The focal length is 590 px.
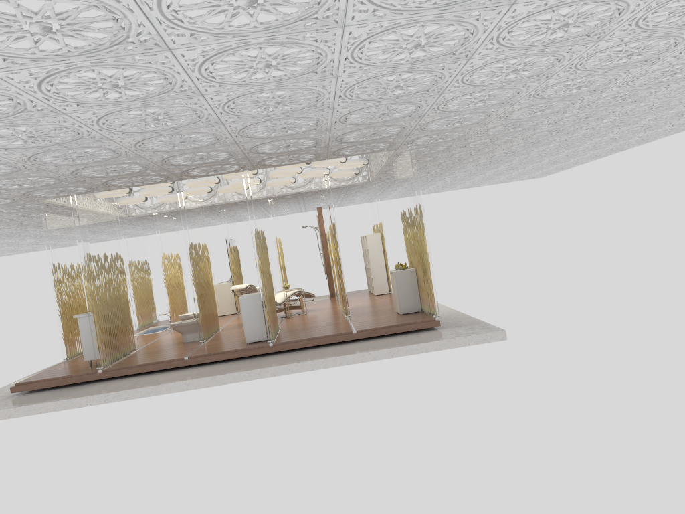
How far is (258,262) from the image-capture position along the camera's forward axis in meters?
8.80

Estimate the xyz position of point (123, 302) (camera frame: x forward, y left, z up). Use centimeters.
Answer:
(996, 368, -76)

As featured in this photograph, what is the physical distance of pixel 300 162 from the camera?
33.2 feet

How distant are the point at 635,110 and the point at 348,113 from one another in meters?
5.83

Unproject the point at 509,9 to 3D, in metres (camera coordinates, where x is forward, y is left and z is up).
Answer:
(4.37, -1.23, 1.83)

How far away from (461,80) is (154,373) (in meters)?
5.89

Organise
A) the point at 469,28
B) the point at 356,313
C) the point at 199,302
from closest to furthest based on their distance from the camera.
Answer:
the point at 469,28, the point at 199,302, the point at 356,313

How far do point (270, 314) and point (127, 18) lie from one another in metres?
5.85

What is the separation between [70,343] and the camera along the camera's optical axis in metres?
10.6

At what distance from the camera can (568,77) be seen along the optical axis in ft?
22.6

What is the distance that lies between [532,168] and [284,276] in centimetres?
893

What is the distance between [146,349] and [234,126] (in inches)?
206

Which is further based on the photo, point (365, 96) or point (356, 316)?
point (356, 316)

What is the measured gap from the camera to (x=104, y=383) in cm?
848

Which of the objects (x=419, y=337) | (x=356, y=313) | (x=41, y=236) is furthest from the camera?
(x=41, y=236)

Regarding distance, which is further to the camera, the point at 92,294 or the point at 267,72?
the point at 92,294

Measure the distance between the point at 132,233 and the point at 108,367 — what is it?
7091 millimetres

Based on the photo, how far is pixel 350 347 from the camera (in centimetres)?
836

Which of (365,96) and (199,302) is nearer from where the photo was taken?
(365,96)

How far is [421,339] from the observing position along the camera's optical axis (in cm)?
816

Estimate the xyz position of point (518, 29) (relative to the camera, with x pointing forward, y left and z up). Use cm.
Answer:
(487, -144, 186)

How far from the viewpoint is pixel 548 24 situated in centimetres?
485

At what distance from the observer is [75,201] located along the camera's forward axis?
28.6 feet
